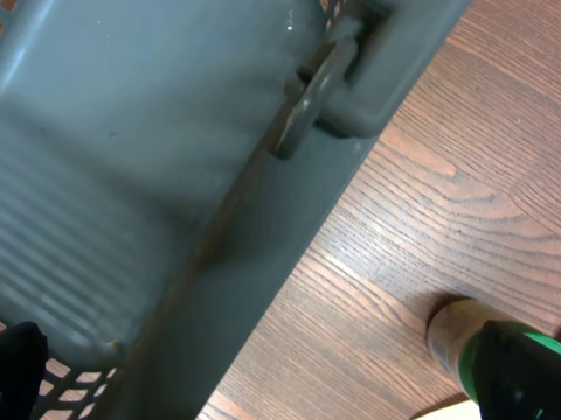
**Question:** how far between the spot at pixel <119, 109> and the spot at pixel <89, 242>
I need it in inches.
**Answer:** 5

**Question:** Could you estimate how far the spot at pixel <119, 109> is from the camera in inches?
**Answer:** 12

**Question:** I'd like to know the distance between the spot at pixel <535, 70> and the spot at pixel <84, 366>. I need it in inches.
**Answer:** 18

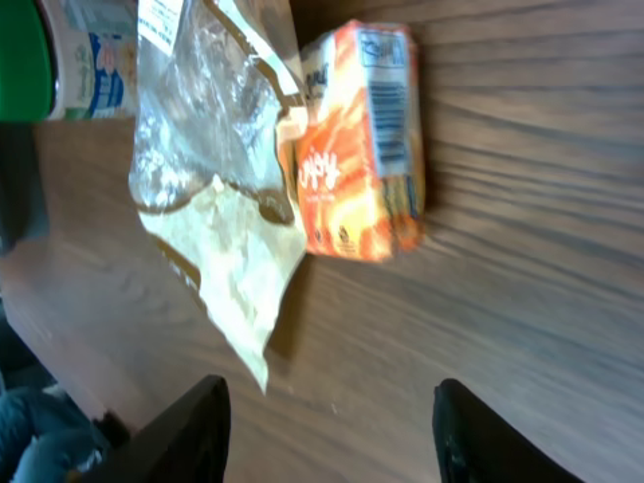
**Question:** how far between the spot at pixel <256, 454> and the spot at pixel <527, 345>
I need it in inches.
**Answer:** 8

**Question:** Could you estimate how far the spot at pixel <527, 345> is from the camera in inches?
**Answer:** 6

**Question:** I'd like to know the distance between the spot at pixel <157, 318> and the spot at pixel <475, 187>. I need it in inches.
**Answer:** 11

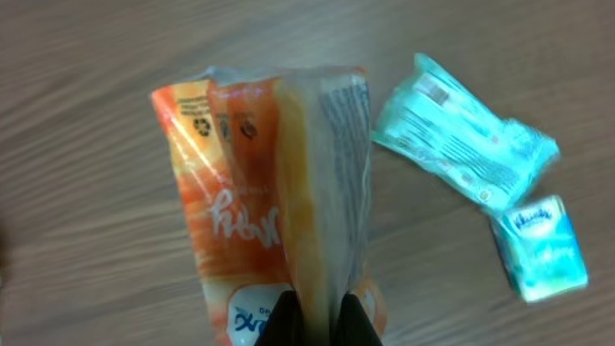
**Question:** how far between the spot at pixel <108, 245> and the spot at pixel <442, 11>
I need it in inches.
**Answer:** 13

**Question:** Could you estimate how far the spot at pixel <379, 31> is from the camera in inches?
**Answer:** 12

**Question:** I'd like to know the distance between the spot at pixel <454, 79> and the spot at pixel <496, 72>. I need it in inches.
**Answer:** 2

